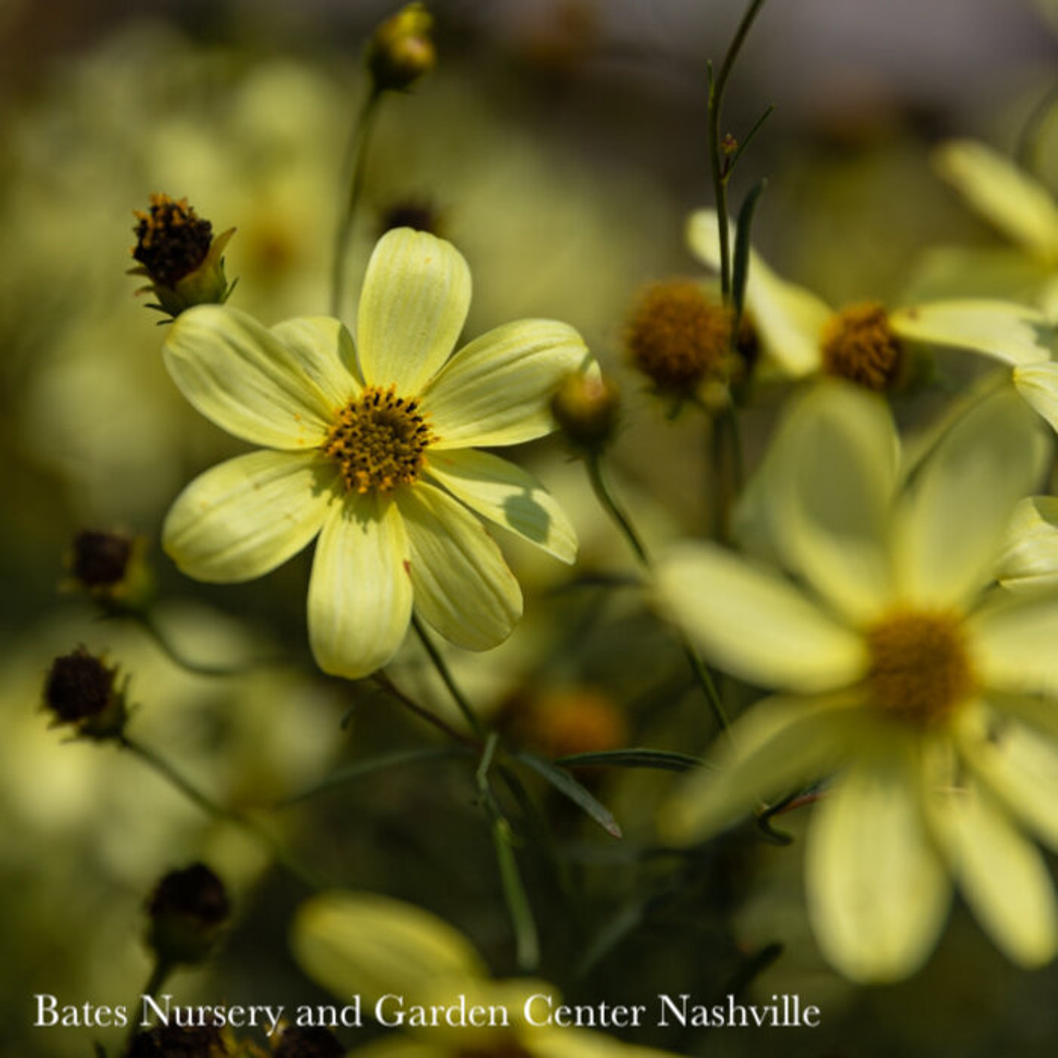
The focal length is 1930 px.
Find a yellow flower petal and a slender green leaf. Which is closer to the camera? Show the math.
Yellow flower petal: at (875, 872), depth ≈ 15.6 cm
Slender green leaf: at (632, 759), depth ≈ 18.3 cm
Comparison: 15.6 < 18.3
Closer to the camera: yellow flower petal
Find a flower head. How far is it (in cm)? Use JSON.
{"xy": [890, 682], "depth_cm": 16.3}
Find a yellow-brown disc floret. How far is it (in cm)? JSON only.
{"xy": [919, 665], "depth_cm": 16.3}
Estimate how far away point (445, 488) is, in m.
0.193
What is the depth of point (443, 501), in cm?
18.7
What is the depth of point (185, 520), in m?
0.172
